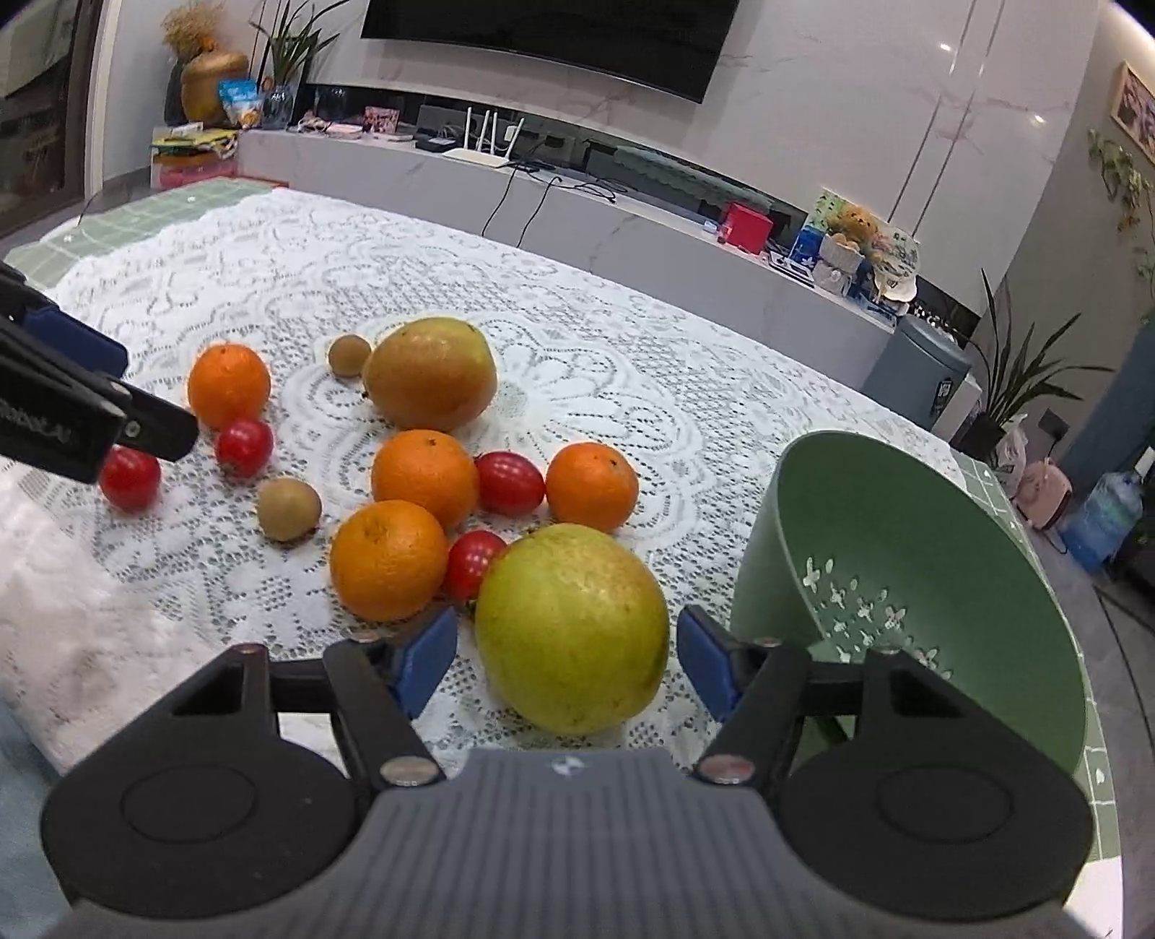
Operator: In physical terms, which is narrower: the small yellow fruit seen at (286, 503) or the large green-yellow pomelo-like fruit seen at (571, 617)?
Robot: the small yellow fruit
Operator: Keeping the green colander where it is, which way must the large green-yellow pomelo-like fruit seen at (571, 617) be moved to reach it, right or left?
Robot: right
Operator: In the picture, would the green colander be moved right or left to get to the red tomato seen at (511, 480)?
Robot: left
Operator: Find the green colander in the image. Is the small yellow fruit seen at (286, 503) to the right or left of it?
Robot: left
